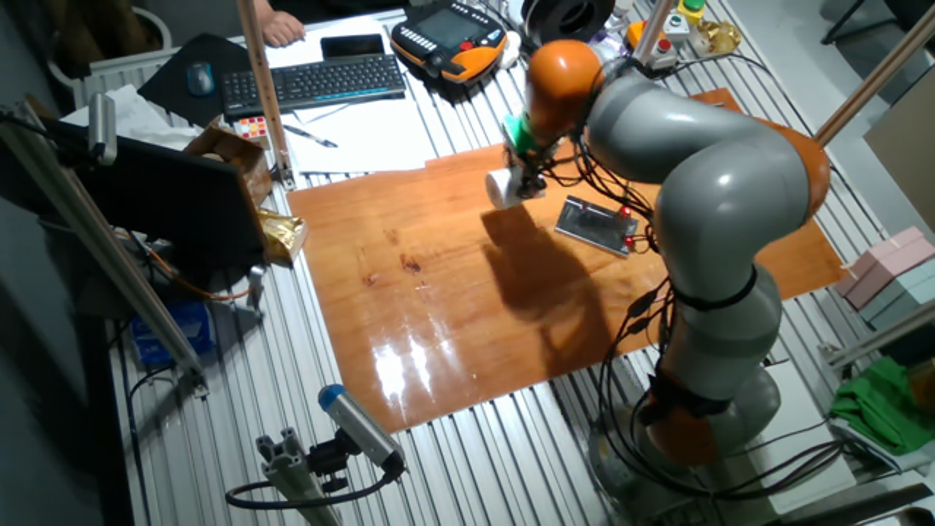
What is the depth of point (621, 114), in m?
0.895
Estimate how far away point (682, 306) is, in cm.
88.7
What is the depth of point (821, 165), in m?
0.766
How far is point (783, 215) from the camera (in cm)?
75.1
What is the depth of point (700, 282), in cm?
79.9
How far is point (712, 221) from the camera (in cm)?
73.7
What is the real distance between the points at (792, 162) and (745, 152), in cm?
5.1
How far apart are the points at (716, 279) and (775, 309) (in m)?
0.125
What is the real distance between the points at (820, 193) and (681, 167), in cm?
16.0
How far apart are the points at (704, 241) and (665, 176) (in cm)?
17.5
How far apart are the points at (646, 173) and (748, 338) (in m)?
0.254
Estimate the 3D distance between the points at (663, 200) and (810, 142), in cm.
19.0
